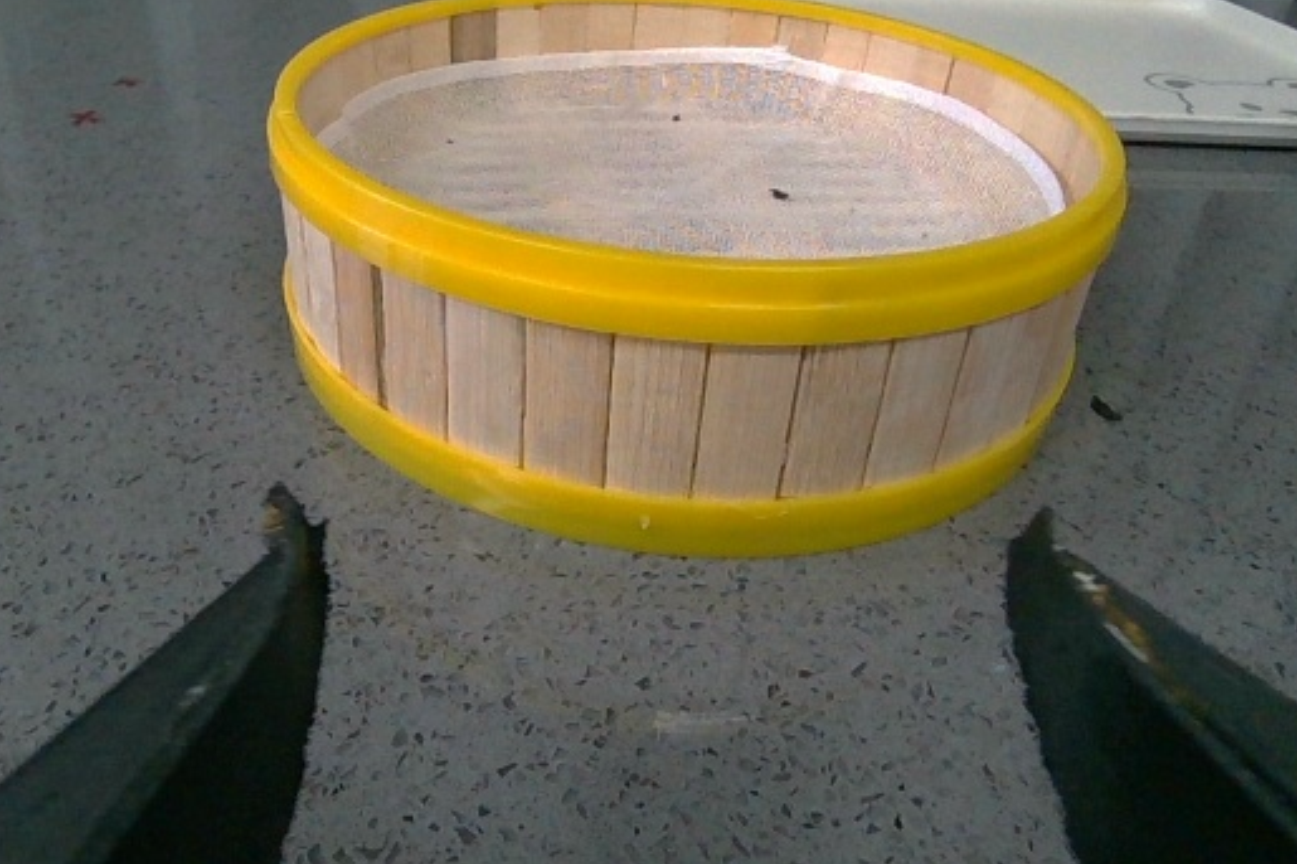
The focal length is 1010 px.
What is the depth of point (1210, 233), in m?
0.36
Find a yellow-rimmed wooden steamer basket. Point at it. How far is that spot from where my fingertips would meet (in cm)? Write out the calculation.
Where the fingertips would meet: pixel (656, 569), depth ~ 10.2 cm
Yellow-rimmed wooden steamer basket: pixel (651, 399), depth ~ 19.1 cm
Forward = object depth - fingertip depth = 19.1 - 10.2 = 8.9 cm
Right of the fingertips ~ 0.7 cm
Down from the fingertips ~ -1.3 cm
Distance = sqrt(forward**2 + right**2 + down**2) = sqrt(8.9**2 + 0.7**2 + (-1.3)**2) = 9.0 cm
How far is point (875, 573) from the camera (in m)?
0.21
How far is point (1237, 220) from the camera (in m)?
0.38
